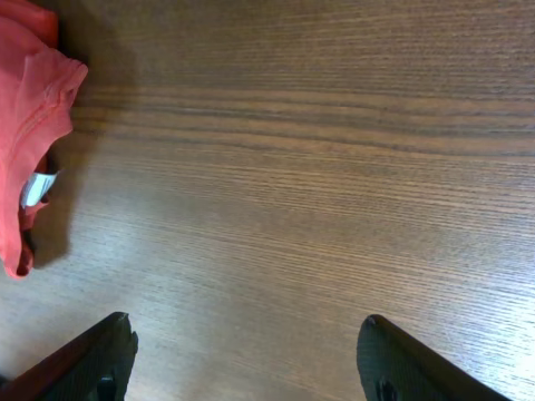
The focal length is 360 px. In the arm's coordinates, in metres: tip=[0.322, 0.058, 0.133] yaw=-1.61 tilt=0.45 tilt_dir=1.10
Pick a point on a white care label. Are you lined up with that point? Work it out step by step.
White care label: pixel (39, 184)
Where the gripper would land: (340, 205)
Error right in the image ≈ -0.244 m
Error up in the image ≈ -0.006 m, ignoring height (the point only appears above the landing spot because of the viewpoint)
Image right, in the arm's axes = (cos(yaw), sin(yaw)) = (cos(-1.61), sin(-1.61)) = (-0.039, -0.999)
Image up, in the arm's axes = (-sin(yaw), cos(yaw)) = (0.999, -0.039)
Move = error right × image right + error up × image up = -0.244 × (-0.039, -0.999) + (-0.006) × (0.999, -0.039) = (0.004, 0.244) m
Target = tip + move = (0.322, 0.058) + (0.004, 0.244) = (0.326, 0.302) m
Length of the move = √(0.004² + 0.244²) = 0.244 m
Lined up (within 0.02 m)? 0.244 ≥ 0.02, so no
